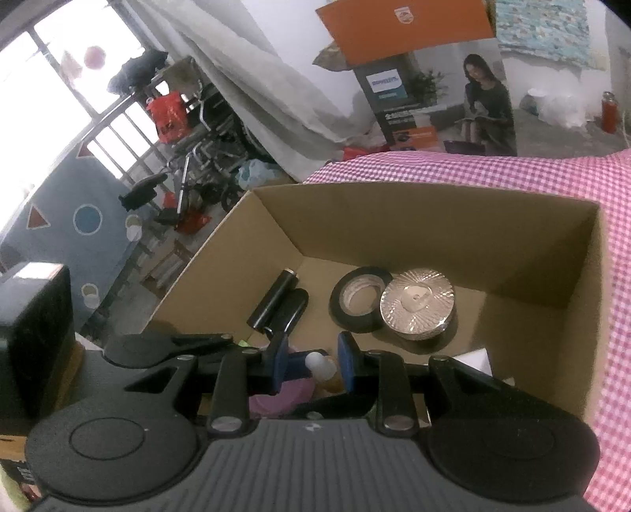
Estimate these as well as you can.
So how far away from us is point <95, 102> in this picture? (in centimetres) 150.1 cm
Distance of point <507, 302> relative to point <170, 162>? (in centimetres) 186.3 cm
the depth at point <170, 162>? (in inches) 62.5 in
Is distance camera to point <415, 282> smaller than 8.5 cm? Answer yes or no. No
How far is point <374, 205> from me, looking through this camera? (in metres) 0.217 m
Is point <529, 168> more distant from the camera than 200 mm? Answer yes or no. Yes
